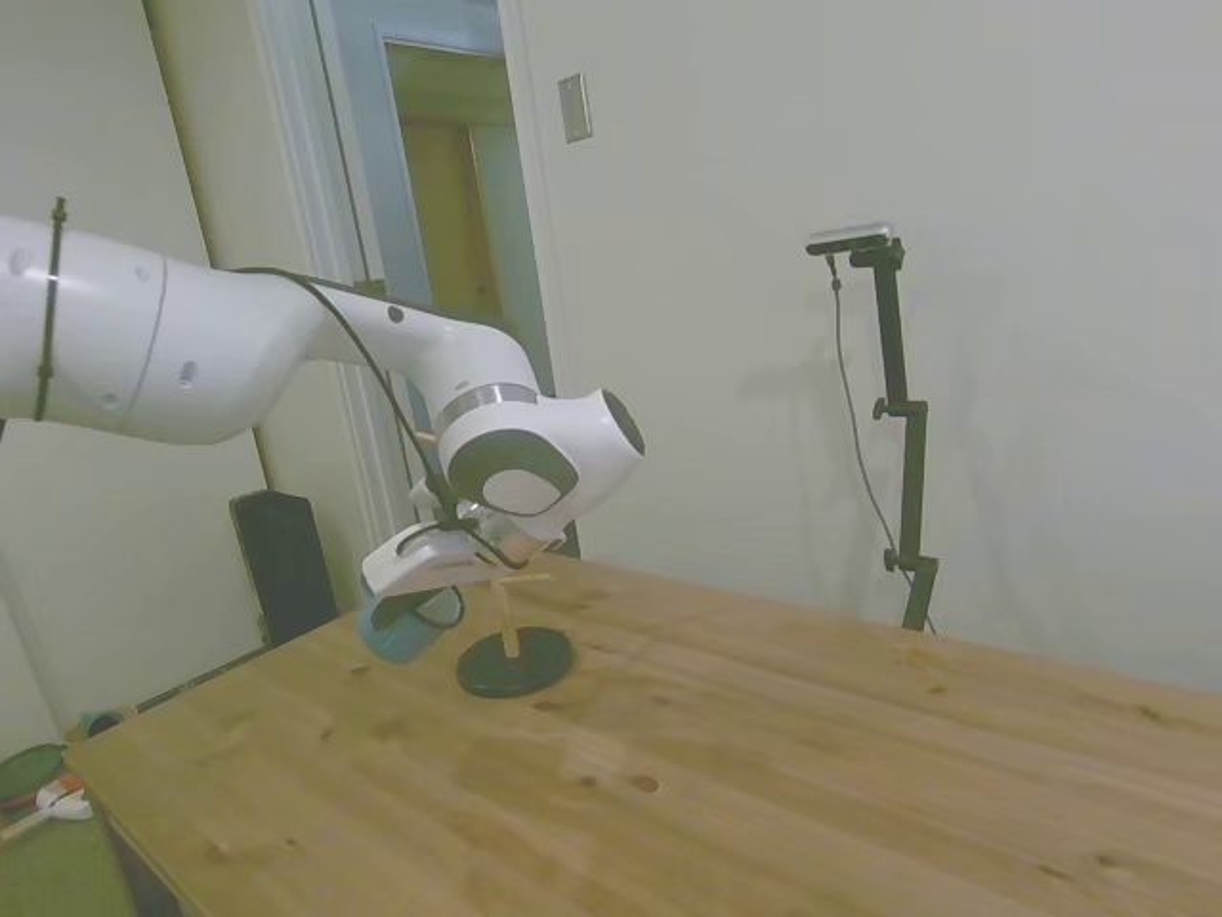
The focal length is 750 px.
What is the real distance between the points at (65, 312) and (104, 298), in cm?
1.9
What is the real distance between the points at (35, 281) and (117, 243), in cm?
5.6
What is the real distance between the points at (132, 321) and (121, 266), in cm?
3.3
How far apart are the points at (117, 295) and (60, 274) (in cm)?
2.6
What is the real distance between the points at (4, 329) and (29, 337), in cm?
1.0
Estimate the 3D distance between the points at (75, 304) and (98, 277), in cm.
1.9
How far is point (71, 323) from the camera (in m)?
0.385
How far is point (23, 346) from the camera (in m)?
0.377
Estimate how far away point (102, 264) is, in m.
0.400
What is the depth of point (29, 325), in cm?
37.5
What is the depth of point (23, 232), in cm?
38.6
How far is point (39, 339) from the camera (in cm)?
37.9
